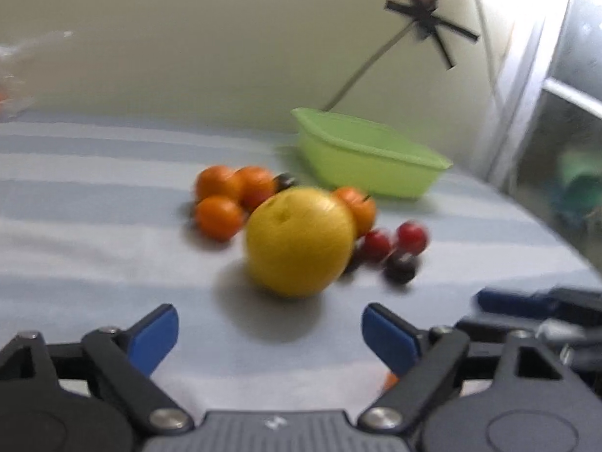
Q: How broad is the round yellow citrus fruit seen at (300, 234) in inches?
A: 2.5 in.
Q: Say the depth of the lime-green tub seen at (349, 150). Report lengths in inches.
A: 13.8 in.
